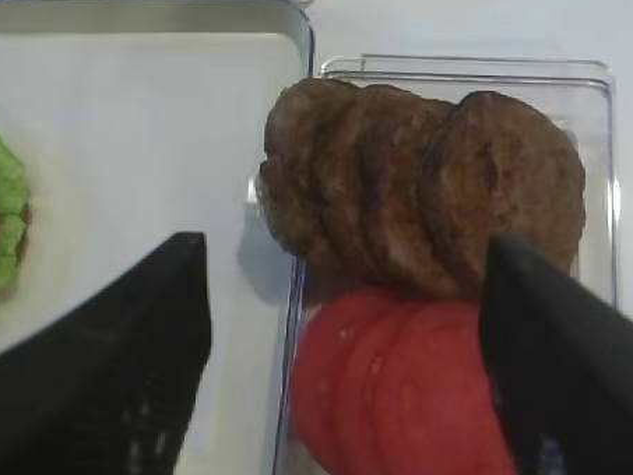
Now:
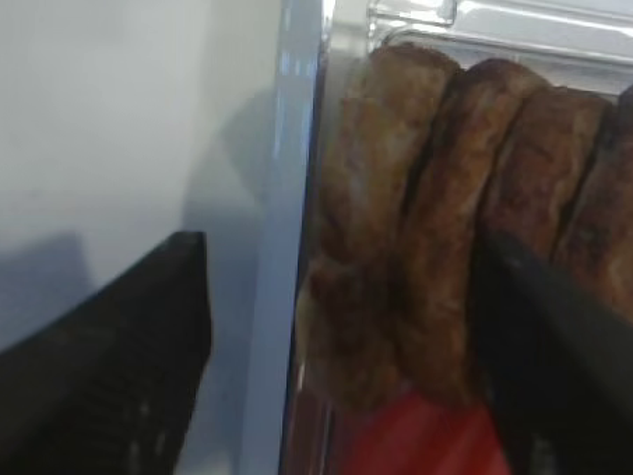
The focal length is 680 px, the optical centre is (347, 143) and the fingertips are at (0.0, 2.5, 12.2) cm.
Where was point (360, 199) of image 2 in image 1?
[279, 124]
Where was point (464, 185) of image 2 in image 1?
[348, 129]
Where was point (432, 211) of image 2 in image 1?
[330, 143]
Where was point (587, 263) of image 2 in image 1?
[430, 175]
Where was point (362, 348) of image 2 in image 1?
[287, 201]
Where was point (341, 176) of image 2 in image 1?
[272, 115]
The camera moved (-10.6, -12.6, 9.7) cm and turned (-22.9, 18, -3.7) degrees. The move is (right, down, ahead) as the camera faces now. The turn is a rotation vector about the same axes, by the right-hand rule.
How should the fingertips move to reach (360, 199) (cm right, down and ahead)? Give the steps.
Same point in image 1: (279, 124)
Lens distortion: small
Without the rotation = (279, 124) rotated by (22.9, -18, 3.7) degrees = (37, -199)
Parallax in y = -199 - 199 = -398 px
Pixels from centre = -199 - 143 = -342 px
Depth = (focal length × move down - pixels from centre × move ahead) / parallax = (680 × (-12.6) - (-342) × 9.7) / (-398) = (-8568 - (-3317.4)) / (-398) = -5250.6 / (-398) = 13.2 cm
Right of the camera = (x - centre x) × depth / focal length = (360 - 347) × 13.2 / 680 = 0.3 cm
Down from the camera = (y - centre y) × depth / focal length = (199 - 143) × 13.2 / 680 = 1.1 cm
Offset = (right, down, depth) - fingertips = (0.3, 1.1, 13.2) - (0.0, 2.5, 12.2) = (0.3, -1.4, 1.0) cm
Would closing now pinch that exact spot? maybe
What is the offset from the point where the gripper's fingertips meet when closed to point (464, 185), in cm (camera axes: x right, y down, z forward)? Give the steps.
Same point in image 1: (348, 129)
Lens distortion: small
Without the rotation = (348, 129) rotated by (22.9, -18, 3.7) degrees = (124, -180)
Parallax in y = -180 - 185 = -365 px
Pixels from centre = -180 - 143 = -323 px
Depth = (focal length × move down - pixels from centre × move ahead) / parallax = (680 × (-12.6) - (-323) × 9.7) / (-365) = (-8568 - (-3133.1)) / (-365) = -5434.9 / (-365) = 14.9 cm
Right of the camera = (x - centre x) × depth / focal length = (464 - 347) × 14.9 / 680 = 2.6 cm
Down from the camera = (y - centre y) × depth / focal length = (185 - 143) × 14.9 / 680 = 0.9 cm
Offset = (right, down, depth) - fingertips = (2.6, 0.9, 14.9) - (0.0, 2.5, 12.2) = (2.6, -1.6, 2.7) cm
Would closing now pinch that exact spot? no
